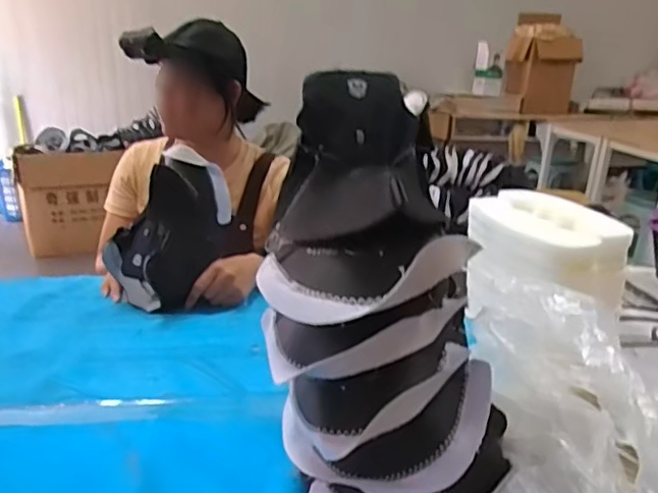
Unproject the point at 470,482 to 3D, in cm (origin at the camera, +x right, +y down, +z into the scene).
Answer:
(12.5, 21.0, 53.1)

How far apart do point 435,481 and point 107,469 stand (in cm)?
34.4

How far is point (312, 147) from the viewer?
541 mm

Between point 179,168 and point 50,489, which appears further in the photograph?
point 179,168

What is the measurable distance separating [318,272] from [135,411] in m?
0.374

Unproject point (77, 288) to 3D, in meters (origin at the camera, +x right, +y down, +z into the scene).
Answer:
(-0.483, 0.081, 1.136)

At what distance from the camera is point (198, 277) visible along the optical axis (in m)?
1.018

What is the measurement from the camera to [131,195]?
1344 mm

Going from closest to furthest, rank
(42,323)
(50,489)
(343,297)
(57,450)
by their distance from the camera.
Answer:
(343,297) → (50,489) → (57,450) → (42,323)

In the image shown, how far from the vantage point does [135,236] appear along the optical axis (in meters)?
1.024

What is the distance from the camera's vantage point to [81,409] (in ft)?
2.387

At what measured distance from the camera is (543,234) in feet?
2.912

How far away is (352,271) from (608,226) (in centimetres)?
57.2

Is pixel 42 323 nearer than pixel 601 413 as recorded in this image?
No

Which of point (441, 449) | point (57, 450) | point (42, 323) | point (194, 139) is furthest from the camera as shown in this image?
point (194, 139)

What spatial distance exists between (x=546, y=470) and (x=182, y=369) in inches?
20.17

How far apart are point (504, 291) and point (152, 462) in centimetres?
42.7

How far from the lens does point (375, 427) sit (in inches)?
18.55

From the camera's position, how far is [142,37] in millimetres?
1148

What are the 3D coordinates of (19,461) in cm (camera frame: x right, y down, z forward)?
(-33.2, 23.0, 61.4)

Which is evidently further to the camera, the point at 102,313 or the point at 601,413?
the point at 102,313

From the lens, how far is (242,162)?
53.13 inches

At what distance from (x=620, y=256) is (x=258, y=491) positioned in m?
0.584
